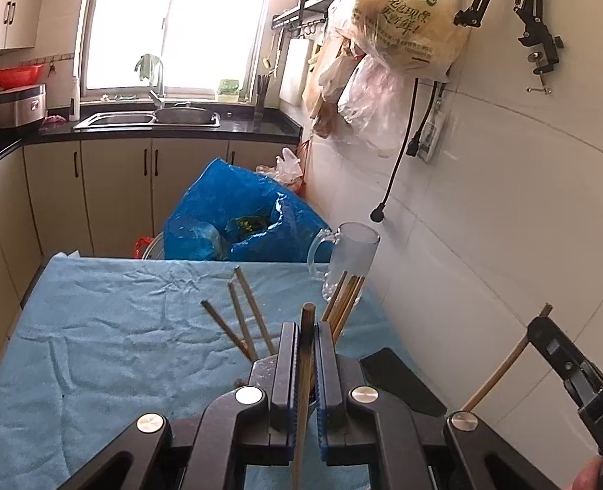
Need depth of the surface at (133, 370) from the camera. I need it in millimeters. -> 398mm.
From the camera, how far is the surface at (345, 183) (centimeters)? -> 105cm.
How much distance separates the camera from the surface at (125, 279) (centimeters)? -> 56cm.
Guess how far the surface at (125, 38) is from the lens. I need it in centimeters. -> 147cm.
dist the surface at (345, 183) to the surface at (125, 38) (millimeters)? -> 1713mm.
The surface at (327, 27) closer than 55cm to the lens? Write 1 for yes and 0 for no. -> 0
